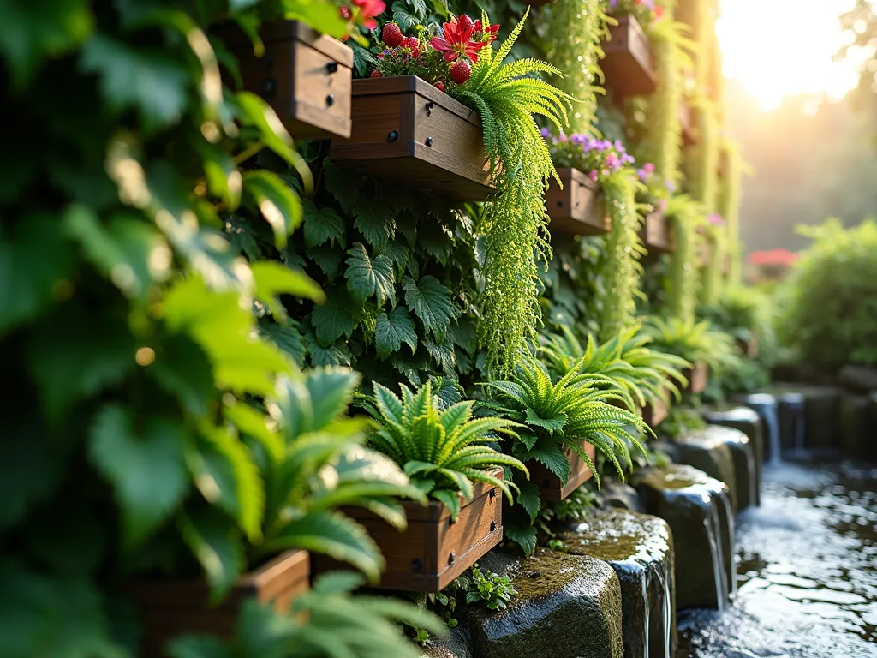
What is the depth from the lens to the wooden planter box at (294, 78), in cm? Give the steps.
Opposite edges: (231, 51), (352, 51)
Physical span across the line of sight ≈ 30.5 cm
Apparent span = 352 - 231 = 121 px
Focal length ≈ 750 px
Distance = focal length * physical span / apparent span = 750 * 30.5 / 121 = 189.0 cm
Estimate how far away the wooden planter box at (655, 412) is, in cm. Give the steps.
Opposite edges: (664, 402), (645, 422)
Physical span across the line of sight ≈ 18.2 cm
Apparent span = sqrt((664 - 645)^2 + (422 - 402)^2) = 28 px
Distance = focal length * physical span / apparent span = 750 * 18.2 / 28 = 487.5 cm
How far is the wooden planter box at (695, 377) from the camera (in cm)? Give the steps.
Opposite edges: (697, 361), (697, 393)
Physical span across the line of sight ≈ 28.5 cm
Apparent span = 393 - 361 = 32 px
Distance = focal length * physical span / apparent span = 750 * 28.5 / 32 = 668.0 cm
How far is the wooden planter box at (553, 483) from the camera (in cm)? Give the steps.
Opposite edges: (530, 480), (595, 455)
Physical span across the line of sight ≈ 30.7 cm
Apparent span = sqrt((595 - 530)^2 + (480 - 455)^2) = 70 px
Distance = focal length * physical span / apparent span = 750 * 30.7 / 70 = 328.9 cm
